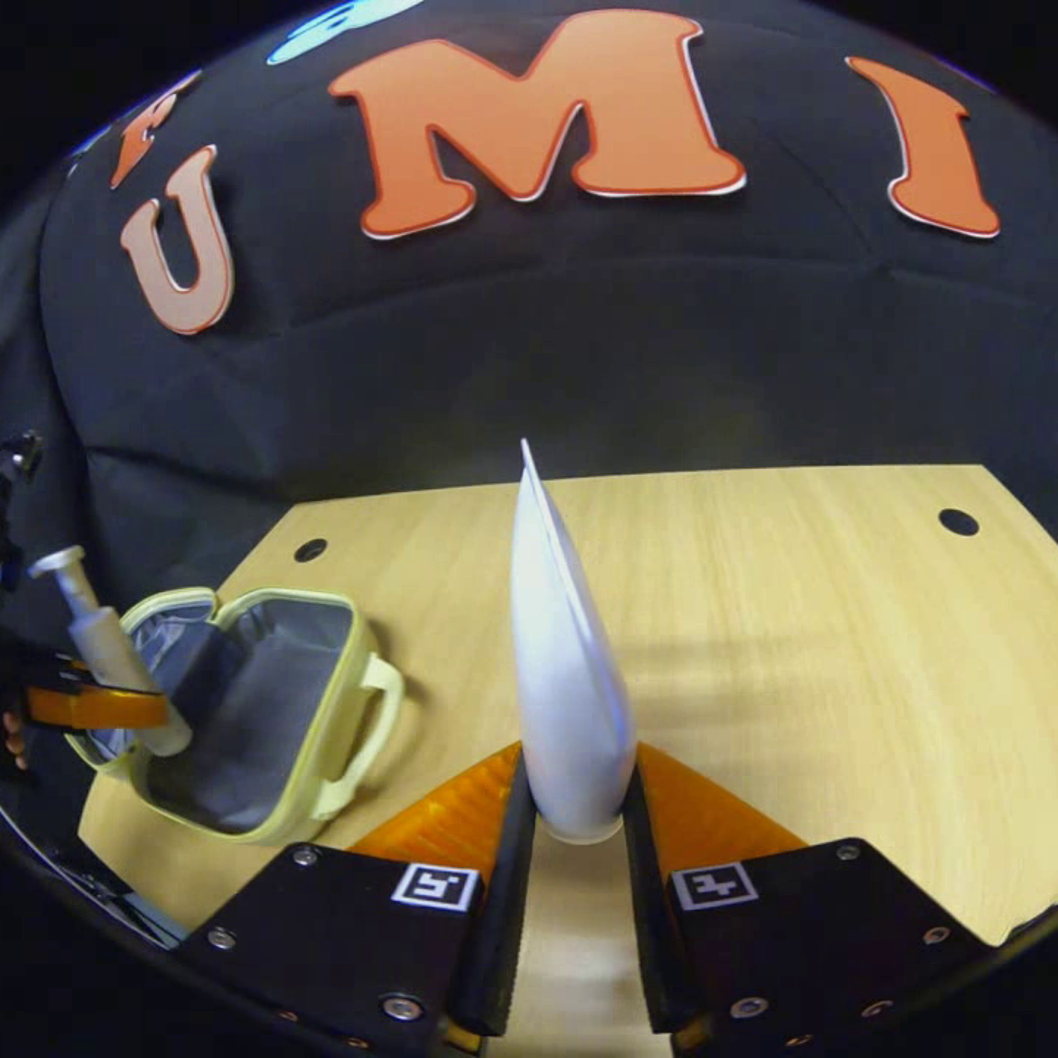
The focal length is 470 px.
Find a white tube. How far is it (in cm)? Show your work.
Position in the image: (559, 661)
Edge pixels: (513, 647), (606, 636)
Size in the image = sqrt((606 - 513)^2 + (647 - 636)^2) = 94 px
Actual size: about 2.2 cm
Distance from the camera = focal length * actual size / size in the image = 470 * 2.2 / 94 = 11.0 cm
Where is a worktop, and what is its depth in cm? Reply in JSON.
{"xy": [830, 661], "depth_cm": 33.7}
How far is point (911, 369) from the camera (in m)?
0.393
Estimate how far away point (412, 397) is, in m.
0.511
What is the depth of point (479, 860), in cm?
7.7
